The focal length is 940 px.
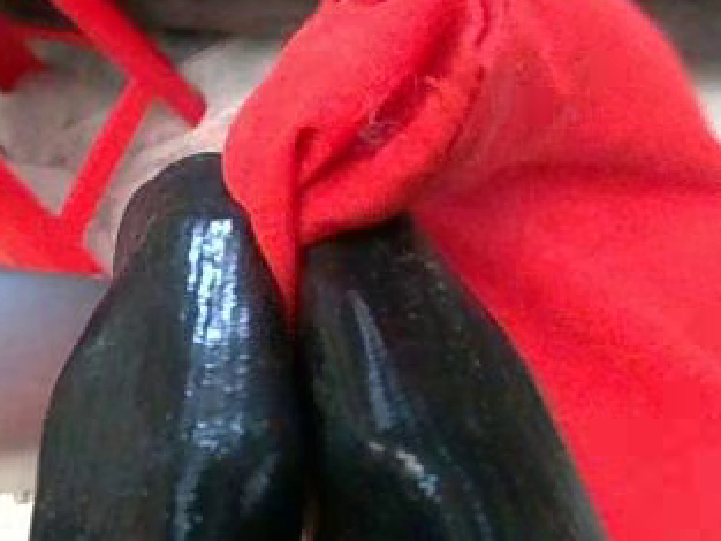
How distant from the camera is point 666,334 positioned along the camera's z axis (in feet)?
0.403

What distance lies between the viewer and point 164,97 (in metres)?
1.091

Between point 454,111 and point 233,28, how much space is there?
1.058 metres

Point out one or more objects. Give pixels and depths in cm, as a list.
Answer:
- red cloth (570, 210): 11.4 cm

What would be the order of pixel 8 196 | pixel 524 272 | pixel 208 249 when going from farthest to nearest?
pixel 8 196 → pixel 524 272 → pixel 208 249

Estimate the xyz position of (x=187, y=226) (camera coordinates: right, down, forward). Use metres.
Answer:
(-0.012, -0.003, 0.066)

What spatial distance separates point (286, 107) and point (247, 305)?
0.016 metres

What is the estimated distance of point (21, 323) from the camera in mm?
349

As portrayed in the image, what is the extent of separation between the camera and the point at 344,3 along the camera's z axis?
80 mm

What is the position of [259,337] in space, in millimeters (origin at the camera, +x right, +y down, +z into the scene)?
(-7, 4, 61)

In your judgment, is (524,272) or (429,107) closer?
(429,107)

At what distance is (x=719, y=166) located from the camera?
4.97 inches

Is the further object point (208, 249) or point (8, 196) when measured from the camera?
point (8, 196)

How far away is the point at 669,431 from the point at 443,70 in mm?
72

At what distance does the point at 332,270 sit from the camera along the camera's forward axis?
65 mm

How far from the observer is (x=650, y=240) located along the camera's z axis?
0.400ft

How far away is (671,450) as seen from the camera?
0.126 meters
